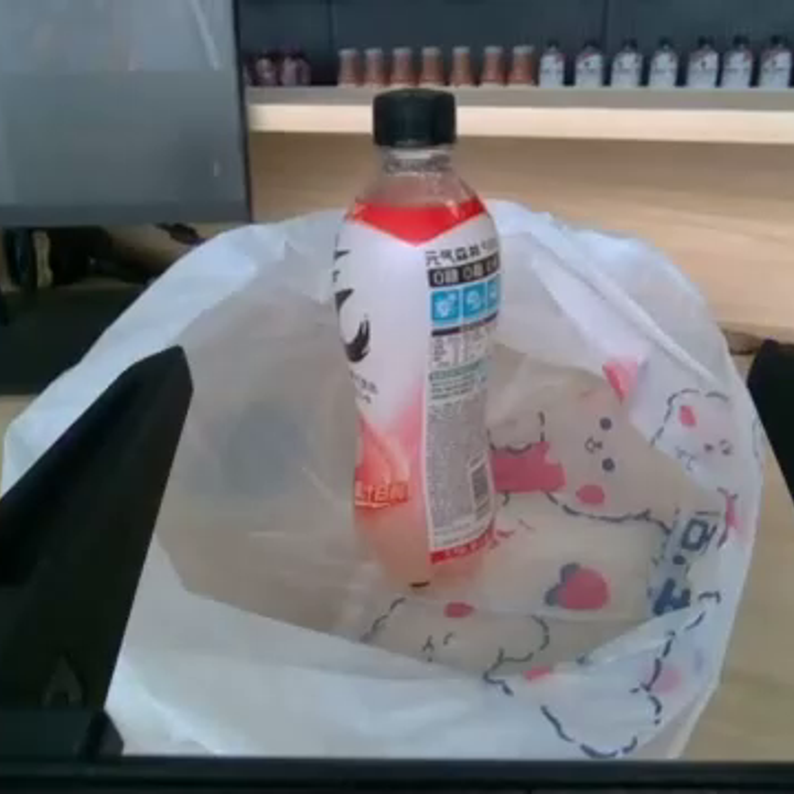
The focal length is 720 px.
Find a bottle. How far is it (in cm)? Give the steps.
Location: (417, 320)
Endpoints: (342, 337), (490, 337)
Size in the image = 490 - 342 = 148 px
Actual size ≈ 5.2 cm
Distance from the camera = focal length * actual size / size in the image = 720 * 5.2 / 148 = 25.3 cm
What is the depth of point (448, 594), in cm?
31.8
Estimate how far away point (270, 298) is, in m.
0.283
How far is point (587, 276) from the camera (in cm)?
35.5
